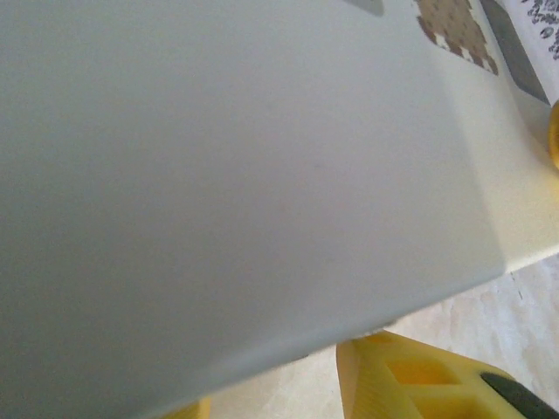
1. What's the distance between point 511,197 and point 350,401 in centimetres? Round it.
6 cm
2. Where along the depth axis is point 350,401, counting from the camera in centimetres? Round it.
8 cm
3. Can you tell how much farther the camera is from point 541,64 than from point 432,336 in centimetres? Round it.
32 cm
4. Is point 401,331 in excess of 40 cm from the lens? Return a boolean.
false
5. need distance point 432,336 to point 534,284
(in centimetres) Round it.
16 cm
